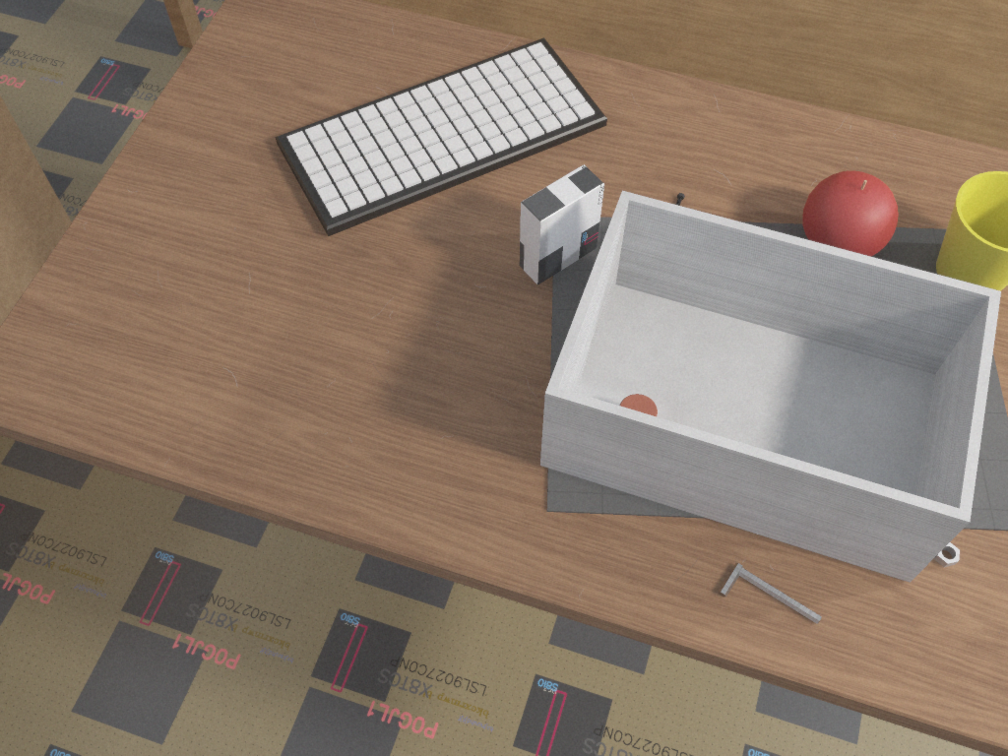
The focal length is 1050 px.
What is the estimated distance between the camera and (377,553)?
0.84 m

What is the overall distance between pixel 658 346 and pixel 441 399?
194mm

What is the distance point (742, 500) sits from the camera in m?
0.79

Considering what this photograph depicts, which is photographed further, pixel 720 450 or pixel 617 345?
pixel 617 345

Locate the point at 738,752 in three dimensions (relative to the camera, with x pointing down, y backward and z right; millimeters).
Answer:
(505, -1410, 317)

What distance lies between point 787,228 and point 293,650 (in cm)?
91.8

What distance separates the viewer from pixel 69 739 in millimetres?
1418

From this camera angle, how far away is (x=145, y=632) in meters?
1.49

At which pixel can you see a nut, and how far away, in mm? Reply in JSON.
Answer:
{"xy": [952, 551], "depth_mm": 816}

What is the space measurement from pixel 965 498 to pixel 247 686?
106.0 cm

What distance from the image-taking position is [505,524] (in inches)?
32.76

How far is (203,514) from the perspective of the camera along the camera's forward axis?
62.40 inches

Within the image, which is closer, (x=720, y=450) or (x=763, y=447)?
(x=720, y=450)

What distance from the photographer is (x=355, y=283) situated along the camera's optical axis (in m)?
0.95

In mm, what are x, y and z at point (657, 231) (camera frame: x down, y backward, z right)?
(-121, -863, 126)

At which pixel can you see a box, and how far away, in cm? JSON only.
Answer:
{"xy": [560, 223], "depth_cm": 89.1}

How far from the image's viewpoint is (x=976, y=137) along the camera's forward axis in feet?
4.19

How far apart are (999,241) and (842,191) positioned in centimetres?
16.5

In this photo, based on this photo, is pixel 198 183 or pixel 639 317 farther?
pixel 198 183
